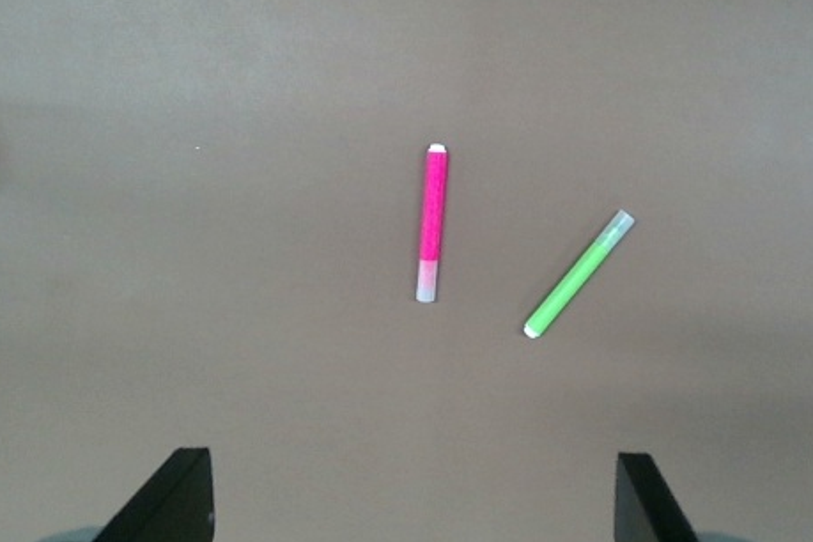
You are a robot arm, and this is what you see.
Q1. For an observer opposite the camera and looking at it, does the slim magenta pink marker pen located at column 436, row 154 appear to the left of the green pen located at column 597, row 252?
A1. no

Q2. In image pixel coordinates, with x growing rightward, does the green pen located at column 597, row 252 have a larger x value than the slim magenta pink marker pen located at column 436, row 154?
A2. yes

